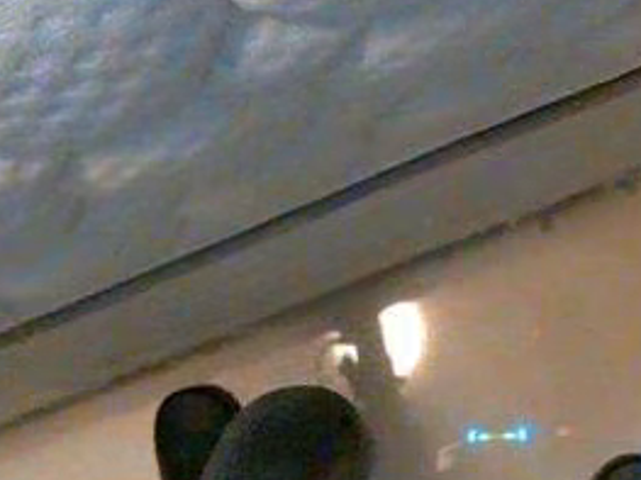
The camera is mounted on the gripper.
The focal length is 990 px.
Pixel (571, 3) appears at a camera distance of 233 millimeters.
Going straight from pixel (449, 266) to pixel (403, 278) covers 31 millimeters.
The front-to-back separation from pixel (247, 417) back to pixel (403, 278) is 535 millimeters.
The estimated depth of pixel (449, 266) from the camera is 626 millimeters.
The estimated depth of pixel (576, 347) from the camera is 606 millimeters.
